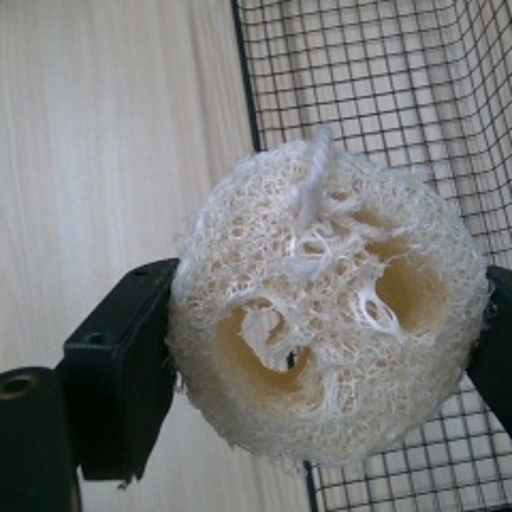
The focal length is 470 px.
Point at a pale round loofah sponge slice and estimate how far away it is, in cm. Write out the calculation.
Position in the image: (329, 299)
Edge pixels: (256, 450), (389, 171)
Size in pixels = √((389 - 256)² + (450 - 171)²) = 309 px
Physical size ≈ 5.0 cm
Distance from the camera = focal length × physical size / size in pixels = 470 × 5.0 / 309 = 7.6 cm
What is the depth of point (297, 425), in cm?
7.4
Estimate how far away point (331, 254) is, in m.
0.071
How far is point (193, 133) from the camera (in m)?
0.304
